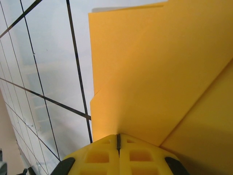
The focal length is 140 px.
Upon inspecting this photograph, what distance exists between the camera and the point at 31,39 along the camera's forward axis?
6.55 inches

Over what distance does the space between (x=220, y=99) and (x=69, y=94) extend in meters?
0.12

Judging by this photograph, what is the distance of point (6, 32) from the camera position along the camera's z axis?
24.2cm

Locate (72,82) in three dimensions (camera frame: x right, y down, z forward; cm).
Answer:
(-3.8, -0.6, 12.2)

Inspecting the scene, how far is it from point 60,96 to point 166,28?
0.412ft

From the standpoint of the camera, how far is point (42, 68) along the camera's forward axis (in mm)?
165

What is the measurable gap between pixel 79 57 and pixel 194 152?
0.09 m

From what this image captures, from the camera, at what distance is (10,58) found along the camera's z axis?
0.28 m

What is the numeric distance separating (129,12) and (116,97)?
4.5cm

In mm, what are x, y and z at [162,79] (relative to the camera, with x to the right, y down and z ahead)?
(20, -4, 63)

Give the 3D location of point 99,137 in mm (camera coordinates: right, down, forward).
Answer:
(-13, 37, 111)

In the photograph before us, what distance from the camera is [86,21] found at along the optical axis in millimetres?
88

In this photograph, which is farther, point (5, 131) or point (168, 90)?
point (5, 131)

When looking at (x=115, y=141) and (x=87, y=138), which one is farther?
(x=87, y=138)

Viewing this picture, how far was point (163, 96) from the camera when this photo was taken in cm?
6.5

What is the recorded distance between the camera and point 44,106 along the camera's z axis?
0.20 meters

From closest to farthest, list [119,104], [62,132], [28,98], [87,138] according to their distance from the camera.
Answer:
[119,104] → [87,138] → [62,132] → [28,98]

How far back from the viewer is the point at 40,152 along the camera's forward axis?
0.31 metres

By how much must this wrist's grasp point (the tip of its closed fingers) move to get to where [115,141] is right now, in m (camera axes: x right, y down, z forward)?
(-0.003, -0.006, -0.014)

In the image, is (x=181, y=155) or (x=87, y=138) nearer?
(x=181, y=155)

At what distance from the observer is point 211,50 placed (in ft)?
0.16

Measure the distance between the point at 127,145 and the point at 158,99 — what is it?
29mm

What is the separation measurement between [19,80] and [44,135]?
115 millimetres

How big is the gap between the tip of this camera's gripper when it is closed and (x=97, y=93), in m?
0.04

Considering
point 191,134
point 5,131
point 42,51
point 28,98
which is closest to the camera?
point 191,134

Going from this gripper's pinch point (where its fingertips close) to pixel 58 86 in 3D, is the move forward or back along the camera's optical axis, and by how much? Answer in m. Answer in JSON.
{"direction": "forward", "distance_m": 0.052}

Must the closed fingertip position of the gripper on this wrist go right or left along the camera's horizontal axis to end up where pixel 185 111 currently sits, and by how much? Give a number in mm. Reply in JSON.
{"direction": "right", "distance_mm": 27}
